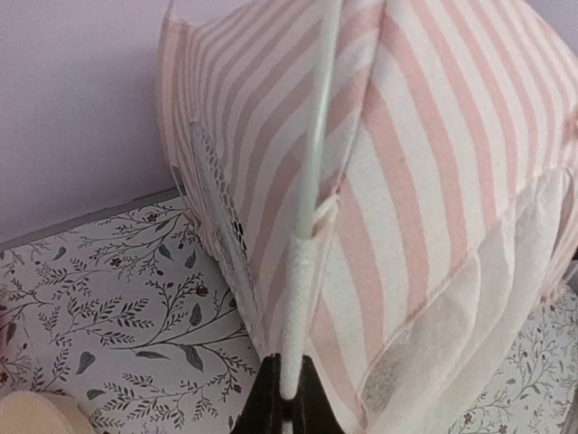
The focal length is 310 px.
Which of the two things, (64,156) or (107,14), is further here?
(64,156)

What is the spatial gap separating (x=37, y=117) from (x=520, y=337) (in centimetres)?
80.8

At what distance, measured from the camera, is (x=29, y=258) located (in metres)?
0.332

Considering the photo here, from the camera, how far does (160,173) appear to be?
1.520 ft

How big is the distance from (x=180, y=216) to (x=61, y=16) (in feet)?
1.059

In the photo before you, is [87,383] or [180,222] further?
[180,222]

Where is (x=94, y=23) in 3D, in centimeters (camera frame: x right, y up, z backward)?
(-22.0, 21.8, -25.9)

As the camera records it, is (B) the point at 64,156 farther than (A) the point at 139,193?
No

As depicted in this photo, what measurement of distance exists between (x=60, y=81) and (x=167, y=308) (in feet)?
1.015

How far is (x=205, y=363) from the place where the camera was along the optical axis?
309 mm

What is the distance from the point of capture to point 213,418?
0.269 meters

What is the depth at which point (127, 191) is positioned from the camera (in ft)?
1.468

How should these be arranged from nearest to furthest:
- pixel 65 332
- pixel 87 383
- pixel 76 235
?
pixel 87 383 → pixel 65 332 → pixel 76 235

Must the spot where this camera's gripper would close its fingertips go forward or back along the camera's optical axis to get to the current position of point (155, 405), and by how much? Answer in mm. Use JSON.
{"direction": "forward", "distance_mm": 169}

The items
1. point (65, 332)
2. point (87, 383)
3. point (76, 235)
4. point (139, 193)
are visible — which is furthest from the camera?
point (139, 193)

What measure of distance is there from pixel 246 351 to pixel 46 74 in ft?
1.331

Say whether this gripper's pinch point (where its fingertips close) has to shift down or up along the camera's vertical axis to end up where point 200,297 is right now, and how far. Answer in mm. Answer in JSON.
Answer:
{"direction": "down", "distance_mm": 54}

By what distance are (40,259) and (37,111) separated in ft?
0.663

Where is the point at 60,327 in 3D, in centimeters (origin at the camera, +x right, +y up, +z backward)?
(-27.3, -13.9, -28.6)

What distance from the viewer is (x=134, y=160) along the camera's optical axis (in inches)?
16.53

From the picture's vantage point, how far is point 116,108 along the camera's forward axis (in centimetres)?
35.0

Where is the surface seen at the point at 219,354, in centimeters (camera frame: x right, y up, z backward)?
(-7.6, -16.1, -32.0)

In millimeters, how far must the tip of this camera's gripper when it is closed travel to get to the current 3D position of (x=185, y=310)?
290

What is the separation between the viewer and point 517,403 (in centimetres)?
31.5

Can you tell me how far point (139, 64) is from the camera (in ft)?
1.083

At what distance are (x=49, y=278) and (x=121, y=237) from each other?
123mm

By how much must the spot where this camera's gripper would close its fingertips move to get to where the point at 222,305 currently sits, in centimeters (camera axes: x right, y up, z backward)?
(-7.9, -6.2, -27.0)
